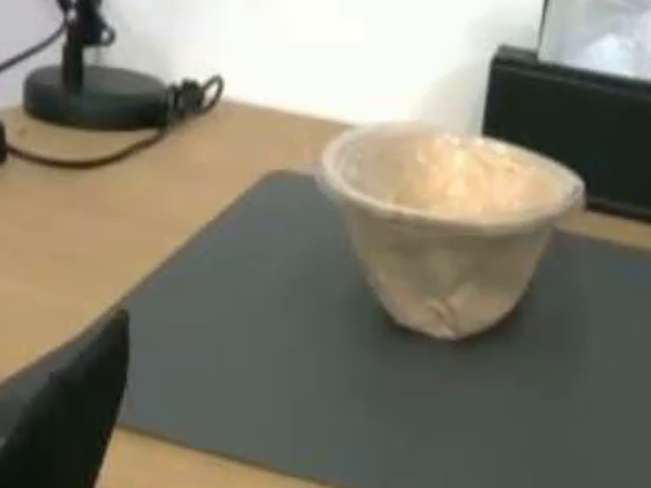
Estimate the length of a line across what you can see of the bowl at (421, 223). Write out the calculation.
Actual span ≈ 12.7 cm
Edge pixels: (325, 192), (539, 263)
Span in the image = √((539 - 325)² + (263 - 192)²) = 225 px
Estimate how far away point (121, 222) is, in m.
0.565
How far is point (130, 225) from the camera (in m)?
0.562
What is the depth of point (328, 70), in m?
0.918
